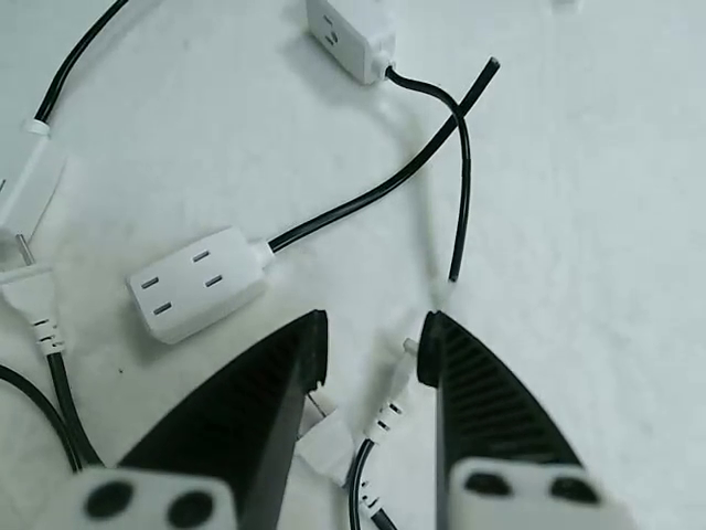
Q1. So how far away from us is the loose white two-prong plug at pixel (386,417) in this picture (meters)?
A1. 0.179

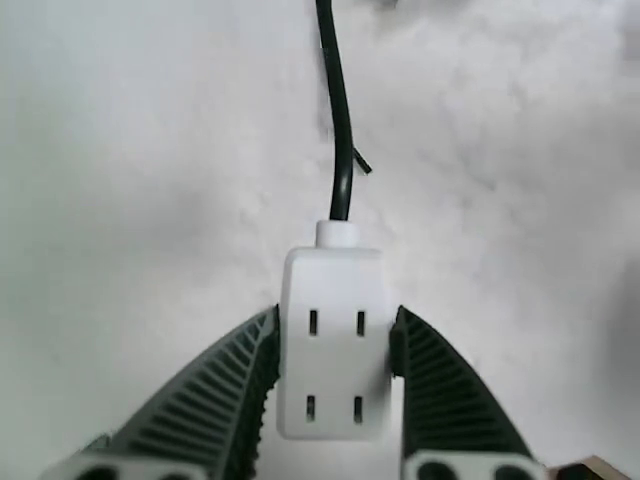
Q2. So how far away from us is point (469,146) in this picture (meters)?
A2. 0.219

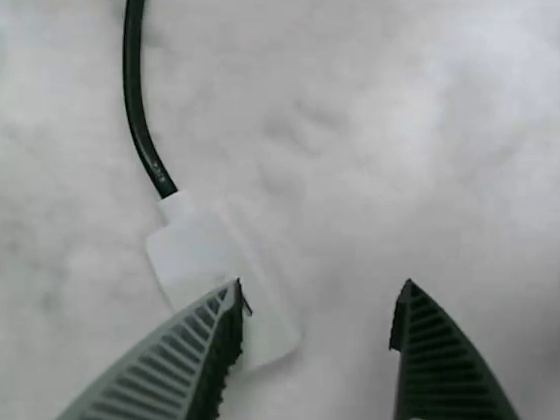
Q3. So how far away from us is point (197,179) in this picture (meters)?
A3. 0.142

